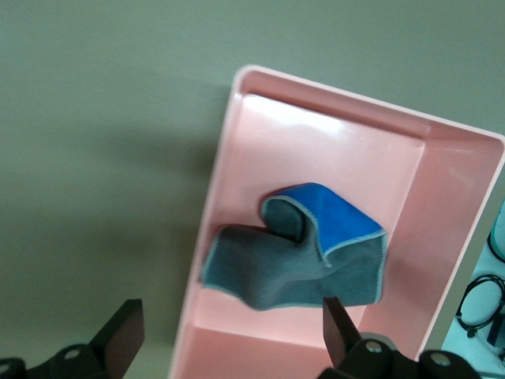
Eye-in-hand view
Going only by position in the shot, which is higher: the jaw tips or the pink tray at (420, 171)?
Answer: The pink tray at (420, 171) is higher in the shot.
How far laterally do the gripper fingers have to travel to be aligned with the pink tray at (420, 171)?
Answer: I'd say 20.8 centimetres right.
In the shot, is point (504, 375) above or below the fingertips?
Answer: Point (504, 375) appears below the fingertips in the shot.
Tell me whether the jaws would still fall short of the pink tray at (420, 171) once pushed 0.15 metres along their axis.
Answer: yes
